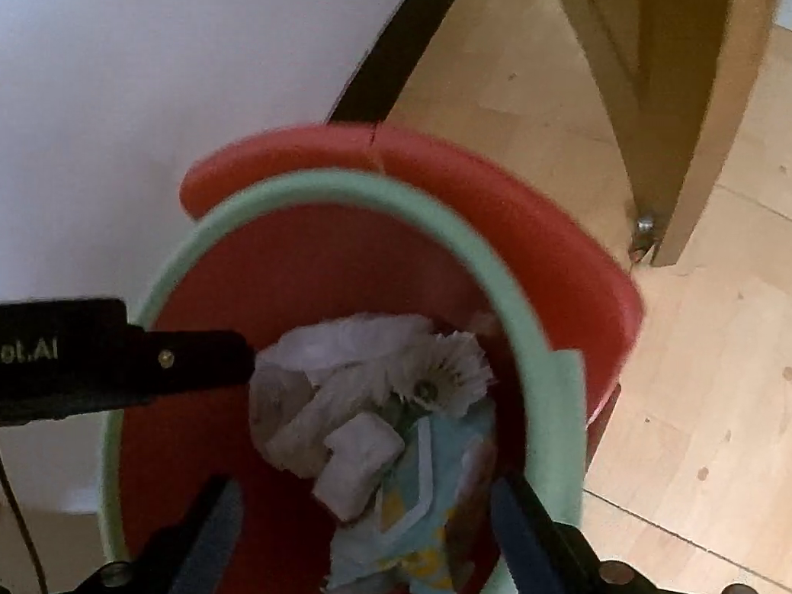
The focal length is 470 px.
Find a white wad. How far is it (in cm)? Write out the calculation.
Pixel: (361, 450)
Opposite edges: (324, 505), (381, 418)
Apparent size = sqrt((381 - 324)^2 + (505 - 418)^2) = 104 px
True size: about 7.8 cm
Distance from the camera = focal length * true size / apparent size = 470 * 7.8 / 104 = 35.2 cm
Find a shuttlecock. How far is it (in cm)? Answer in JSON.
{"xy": [441, 374], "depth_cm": 32.2}
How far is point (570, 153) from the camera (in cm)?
63.4
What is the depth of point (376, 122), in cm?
76.6
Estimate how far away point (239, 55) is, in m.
0.495
